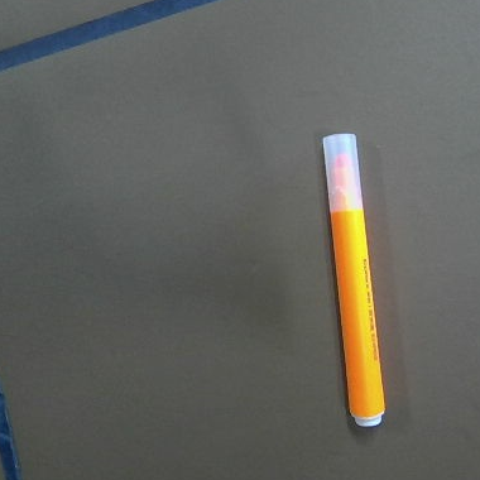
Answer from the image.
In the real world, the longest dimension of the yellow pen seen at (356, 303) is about 13.5 cm.
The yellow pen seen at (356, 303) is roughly 1.5 cm across.
